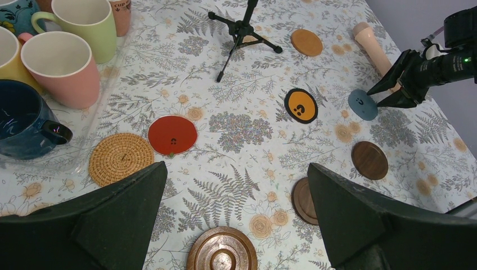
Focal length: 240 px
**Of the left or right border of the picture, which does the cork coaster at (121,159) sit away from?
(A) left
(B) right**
(B)

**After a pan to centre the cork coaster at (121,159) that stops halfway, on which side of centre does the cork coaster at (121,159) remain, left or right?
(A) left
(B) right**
(A)

